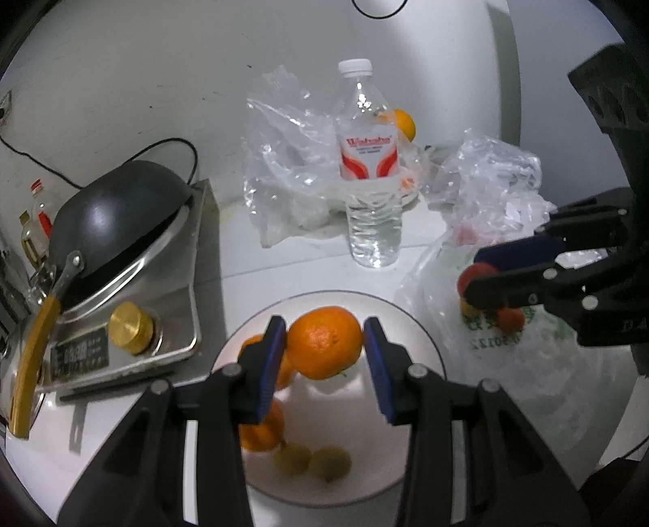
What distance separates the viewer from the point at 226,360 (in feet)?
0.593

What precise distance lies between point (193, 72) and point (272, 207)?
1.221ft

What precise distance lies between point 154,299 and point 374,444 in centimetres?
21.3

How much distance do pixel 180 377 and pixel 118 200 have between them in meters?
0.236

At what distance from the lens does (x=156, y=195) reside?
11.30 inches

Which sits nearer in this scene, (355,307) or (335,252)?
(355,307)

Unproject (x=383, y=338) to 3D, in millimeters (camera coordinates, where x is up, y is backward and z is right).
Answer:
(-32, -99, 25)

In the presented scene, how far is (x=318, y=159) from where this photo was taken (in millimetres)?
268

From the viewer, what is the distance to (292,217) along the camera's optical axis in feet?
1.157

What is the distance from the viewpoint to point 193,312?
0.575ft

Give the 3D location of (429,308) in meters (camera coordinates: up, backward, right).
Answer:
(-0.045, -0.220, 0.102)

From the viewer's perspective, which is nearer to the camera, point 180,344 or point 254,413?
point 254,413

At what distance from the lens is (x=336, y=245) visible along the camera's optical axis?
33.6 cm

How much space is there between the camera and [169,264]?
0.726 ft

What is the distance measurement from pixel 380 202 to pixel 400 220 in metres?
0.041

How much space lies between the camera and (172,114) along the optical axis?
1.255 feet
